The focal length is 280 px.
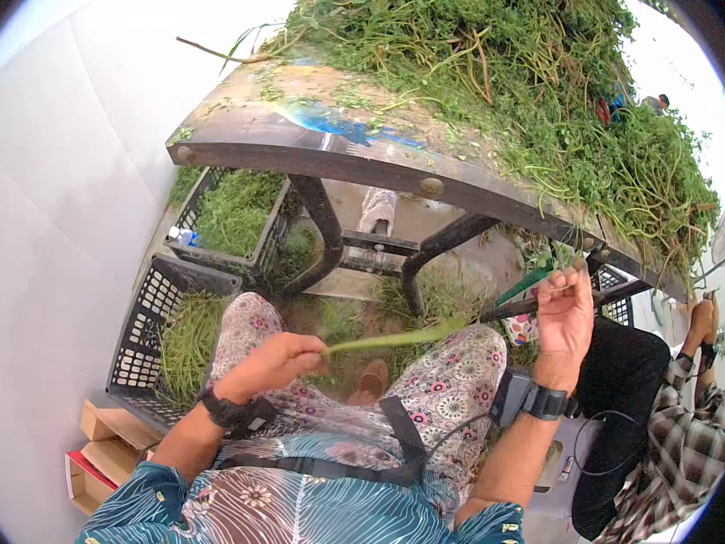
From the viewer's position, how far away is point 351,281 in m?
1.000

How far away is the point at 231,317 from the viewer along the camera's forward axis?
0.467 metres

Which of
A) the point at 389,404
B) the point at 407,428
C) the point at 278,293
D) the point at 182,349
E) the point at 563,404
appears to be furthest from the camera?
the point at 278,293

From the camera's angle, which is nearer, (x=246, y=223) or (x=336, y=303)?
(x=246, y=223)

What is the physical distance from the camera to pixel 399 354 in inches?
37.53

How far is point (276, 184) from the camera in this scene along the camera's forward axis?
928 mm

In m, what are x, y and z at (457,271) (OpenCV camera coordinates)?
(0.412, -0.003, 1.154)

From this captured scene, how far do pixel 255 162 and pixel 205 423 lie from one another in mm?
328

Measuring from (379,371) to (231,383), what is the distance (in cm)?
69.7

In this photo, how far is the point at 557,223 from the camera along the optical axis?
13.49 inches

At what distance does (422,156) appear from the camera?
0.322m

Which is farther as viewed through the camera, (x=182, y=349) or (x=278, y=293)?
(x=278, y=293)

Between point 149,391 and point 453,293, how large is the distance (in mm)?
1217

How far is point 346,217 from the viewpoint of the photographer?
124.9cm

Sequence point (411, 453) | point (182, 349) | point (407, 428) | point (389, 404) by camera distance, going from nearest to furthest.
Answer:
point (411, 453), point (407, 428), point (389, 404), point (182, 349)

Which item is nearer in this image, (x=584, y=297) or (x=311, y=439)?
(x=584, y=297)

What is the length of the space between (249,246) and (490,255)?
1047 millimetres

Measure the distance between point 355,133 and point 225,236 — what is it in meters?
0.595

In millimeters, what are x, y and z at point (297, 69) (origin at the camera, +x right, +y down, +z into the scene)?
(-111, -371, 398)

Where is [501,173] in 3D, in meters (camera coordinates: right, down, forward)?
(0.197, -0.139, 0.339)

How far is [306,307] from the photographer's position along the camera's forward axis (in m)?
0.982

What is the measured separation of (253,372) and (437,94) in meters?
0.505

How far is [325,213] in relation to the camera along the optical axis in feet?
1.766
